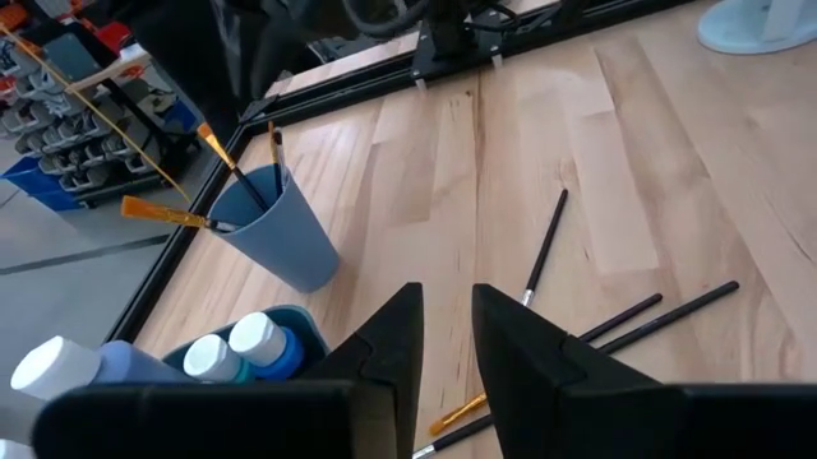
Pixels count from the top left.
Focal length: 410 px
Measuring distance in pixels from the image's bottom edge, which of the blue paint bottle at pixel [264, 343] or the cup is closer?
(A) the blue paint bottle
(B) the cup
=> A
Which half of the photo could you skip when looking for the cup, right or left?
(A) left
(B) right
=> B
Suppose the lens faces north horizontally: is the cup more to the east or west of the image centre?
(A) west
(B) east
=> A
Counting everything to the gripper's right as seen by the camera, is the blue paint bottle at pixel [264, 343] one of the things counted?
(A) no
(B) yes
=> A
